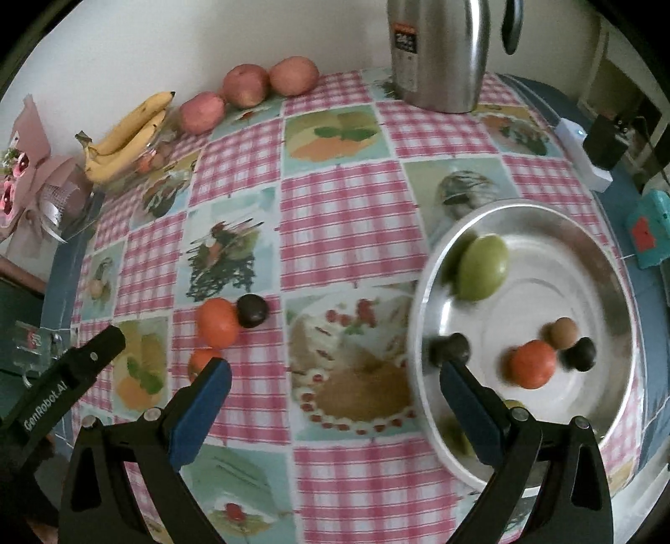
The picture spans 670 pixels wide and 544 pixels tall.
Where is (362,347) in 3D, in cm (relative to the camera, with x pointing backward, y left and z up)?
(-18.6, -2.1, -4.4)

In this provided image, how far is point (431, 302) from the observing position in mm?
163

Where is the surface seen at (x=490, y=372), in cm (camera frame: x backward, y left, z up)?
(-16.1, -11.9, -6.4)

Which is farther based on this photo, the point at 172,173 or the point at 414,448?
the point at 172,173

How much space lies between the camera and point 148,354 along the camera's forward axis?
0.217 m

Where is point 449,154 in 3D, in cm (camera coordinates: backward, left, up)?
(-22.6, -12.2, 14.1)

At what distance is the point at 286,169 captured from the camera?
254 mm

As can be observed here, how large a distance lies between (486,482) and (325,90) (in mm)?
480

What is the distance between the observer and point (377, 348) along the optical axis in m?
0.184

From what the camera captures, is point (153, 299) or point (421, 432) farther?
point (153, 299)

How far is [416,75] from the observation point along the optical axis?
0.719ft

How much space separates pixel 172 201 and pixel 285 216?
7.07 inches

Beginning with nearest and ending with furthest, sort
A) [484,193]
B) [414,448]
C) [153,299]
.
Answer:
[414,448], [484,193], [153,299]

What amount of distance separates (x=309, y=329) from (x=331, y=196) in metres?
0.126

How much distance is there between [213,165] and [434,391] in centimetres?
34.4

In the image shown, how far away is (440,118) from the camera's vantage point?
0.248 m

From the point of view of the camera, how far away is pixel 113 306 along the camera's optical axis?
0.248 m

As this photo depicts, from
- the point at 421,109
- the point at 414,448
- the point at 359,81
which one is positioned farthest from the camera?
the point at 359,81

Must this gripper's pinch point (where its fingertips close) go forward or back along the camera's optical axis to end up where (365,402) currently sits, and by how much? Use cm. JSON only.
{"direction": "forward", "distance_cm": 4.3}

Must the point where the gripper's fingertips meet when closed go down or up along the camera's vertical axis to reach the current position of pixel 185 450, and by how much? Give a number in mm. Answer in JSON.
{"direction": "down", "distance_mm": 16}

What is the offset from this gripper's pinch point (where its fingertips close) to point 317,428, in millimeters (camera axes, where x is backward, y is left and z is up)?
(-43, 14, -69)

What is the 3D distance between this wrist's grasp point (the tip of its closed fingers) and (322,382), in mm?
64

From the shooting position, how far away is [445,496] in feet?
0.438

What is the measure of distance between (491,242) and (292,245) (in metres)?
0.163

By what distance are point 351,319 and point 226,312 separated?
95mm

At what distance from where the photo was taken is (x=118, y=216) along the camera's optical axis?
0.999 feet

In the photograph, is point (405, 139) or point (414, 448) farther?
point (405, 139)
